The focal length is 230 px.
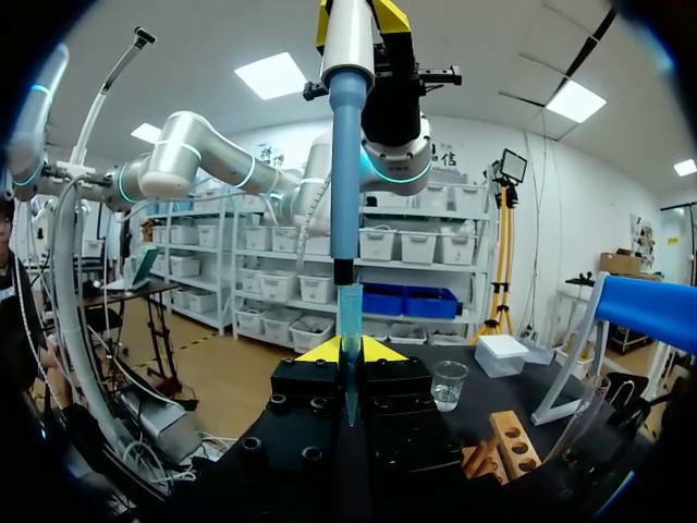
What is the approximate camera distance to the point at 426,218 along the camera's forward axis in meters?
2.027

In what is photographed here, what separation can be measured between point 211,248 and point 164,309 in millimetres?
1567

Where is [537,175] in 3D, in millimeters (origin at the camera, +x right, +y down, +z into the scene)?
(2168, -925, 1937)

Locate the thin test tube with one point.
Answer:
(349, 405)

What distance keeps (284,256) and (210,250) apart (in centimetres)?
93.1

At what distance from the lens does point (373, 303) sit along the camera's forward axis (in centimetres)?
176.0

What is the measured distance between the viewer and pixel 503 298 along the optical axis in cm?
167.3

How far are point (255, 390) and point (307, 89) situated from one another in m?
1.723

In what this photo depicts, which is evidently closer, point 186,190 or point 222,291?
point 186,190

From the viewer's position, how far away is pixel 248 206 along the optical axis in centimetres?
209.3

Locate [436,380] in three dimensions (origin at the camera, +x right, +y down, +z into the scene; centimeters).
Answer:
(14.4, 21.9, 33.7)

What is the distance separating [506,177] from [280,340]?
236.0cm

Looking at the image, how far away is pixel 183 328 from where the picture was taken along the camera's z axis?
80.60 inches

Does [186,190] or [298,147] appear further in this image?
[298,147]

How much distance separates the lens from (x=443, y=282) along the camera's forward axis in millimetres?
2210

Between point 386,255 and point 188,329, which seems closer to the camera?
point 386,255

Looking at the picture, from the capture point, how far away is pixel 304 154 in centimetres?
251.7

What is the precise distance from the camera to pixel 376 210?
5.902ft
